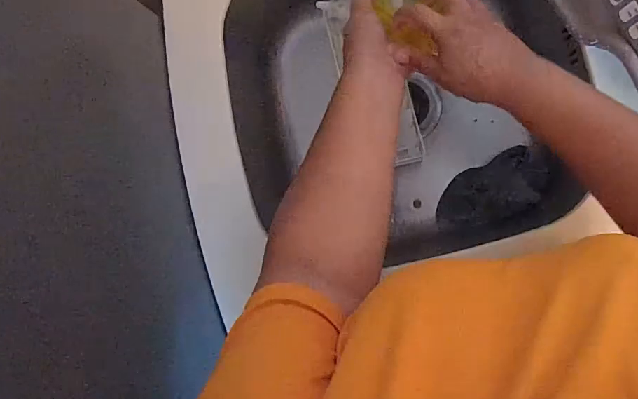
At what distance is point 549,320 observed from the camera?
0.186 metres

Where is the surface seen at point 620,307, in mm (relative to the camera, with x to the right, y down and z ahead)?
(150, 54, 174)

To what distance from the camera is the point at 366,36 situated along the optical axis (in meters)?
0.409

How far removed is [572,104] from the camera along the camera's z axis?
0.289 metres

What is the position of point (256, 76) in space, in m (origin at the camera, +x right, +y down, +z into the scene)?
(-0.097, -0.179, 0.615)

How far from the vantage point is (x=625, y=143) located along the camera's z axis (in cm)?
25.7

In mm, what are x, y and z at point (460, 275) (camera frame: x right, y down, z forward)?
(82, 45, 240)

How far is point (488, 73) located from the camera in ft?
1.084

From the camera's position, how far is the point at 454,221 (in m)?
0.586

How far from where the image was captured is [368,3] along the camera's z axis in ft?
1.385

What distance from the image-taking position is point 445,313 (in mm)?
216

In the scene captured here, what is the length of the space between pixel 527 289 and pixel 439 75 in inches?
8.69

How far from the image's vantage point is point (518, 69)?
0.318 m
